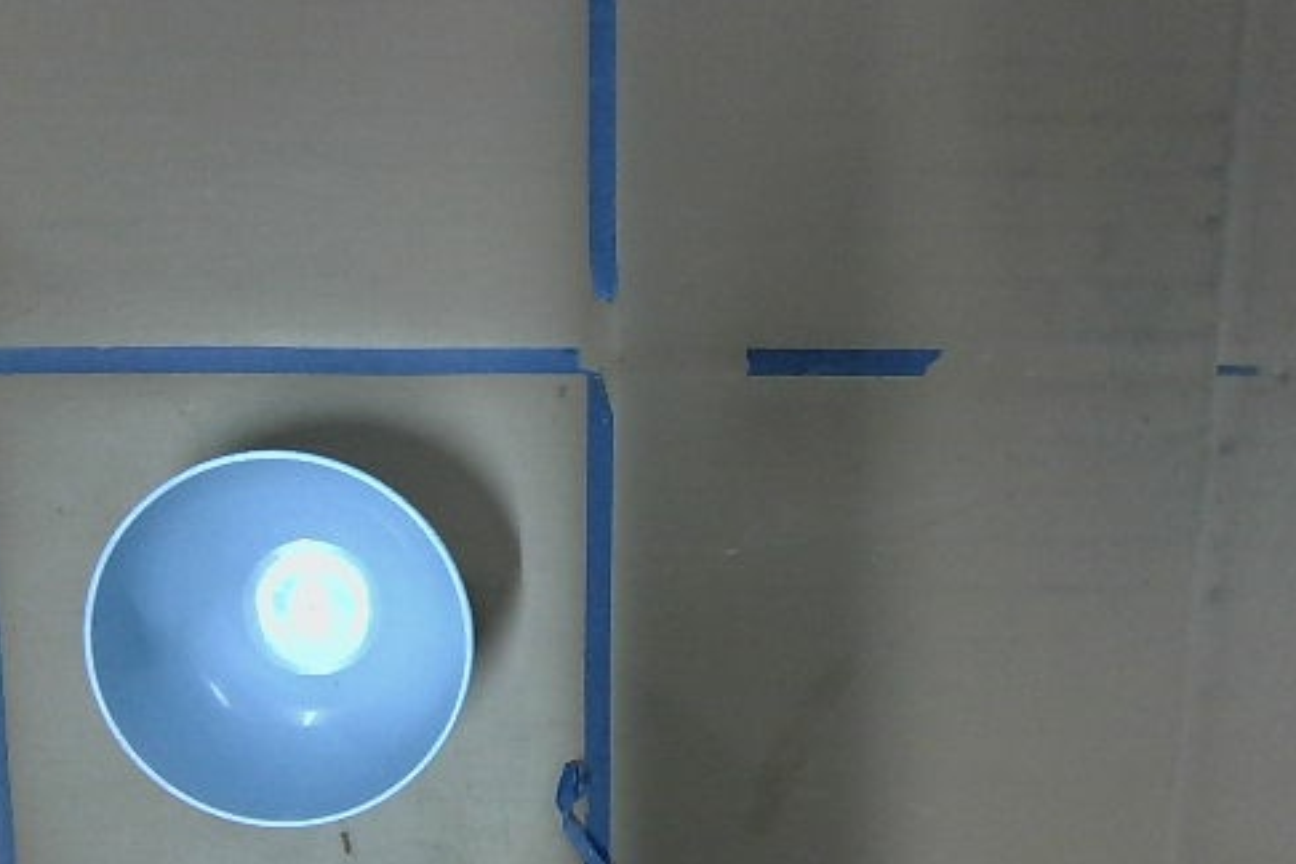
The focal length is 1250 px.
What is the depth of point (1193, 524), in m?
0.479
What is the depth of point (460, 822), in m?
0.493
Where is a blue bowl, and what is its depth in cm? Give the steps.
Location: (278, 612)
Edge pixels: (86, 638), (473, 638)
Size in the image = 473 - 86 = 387 px
True size ≈ 13.3 cm
Depth = focal length × true size / size in the image = 1250 × 13.3 / 387 = 43.0 cm
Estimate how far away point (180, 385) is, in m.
0.457
